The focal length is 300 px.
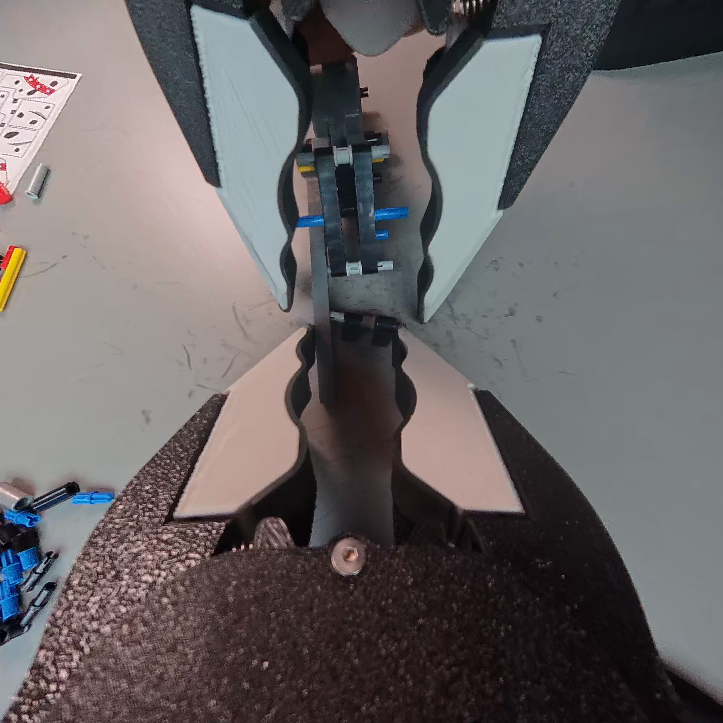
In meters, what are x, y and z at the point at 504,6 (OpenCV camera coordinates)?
(0.030, -0.074, 0.063)

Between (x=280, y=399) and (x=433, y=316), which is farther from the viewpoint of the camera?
(x=433, y=316)

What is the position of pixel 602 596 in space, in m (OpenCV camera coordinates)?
(0.040, 0.039, 0.051)

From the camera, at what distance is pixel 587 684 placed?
0.04 m

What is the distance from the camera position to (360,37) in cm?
9.4

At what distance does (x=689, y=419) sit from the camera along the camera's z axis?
14.0 centimetres

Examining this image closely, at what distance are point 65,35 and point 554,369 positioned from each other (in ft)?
1.37

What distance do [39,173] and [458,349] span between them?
284 millimetres

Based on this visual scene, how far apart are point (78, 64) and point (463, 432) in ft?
1.19

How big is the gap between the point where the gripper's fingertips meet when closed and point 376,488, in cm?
7.5

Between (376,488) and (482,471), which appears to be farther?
(376,488)

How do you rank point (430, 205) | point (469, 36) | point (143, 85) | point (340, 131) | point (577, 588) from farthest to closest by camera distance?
point (143, 85), point (340, 131), point (430, 205), point (469, 36), point (577, 588)

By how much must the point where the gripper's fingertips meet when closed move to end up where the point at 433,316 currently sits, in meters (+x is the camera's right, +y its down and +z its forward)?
(0.038, -0.009, 0.008)

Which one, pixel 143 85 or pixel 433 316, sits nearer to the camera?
pixel 433 316

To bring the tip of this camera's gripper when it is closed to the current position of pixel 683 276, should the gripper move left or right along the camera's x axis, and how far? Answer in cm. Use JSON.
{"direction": "right", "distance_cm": 16.7}

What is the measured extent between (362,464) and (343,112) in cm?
16.1

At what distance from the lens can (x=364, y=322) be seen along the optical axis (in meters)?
0.15

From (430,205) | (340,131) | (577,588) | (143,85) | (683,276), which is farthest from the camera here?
(143,85)

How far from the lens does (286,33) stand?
0.262ft

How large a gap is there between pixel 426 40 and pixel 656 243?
0.20 meters

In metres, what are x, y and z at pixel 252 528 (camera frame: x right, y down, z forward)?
(-0.023, 0.035, 0.064)

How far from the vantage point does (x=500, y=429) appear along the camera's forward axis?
0.08 meters

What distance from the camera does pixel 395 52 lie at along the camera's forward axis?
0.682 feet

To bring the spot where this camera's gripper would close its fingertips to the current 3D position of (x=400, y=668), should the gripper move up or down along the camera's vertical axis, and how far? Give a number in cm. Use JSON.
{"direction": "down", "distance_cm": 5.5}

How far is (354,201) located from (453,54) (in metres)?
0.08

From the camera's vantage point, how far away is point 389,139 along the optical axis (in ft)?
0.62

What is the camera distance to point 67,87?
0.713 ft
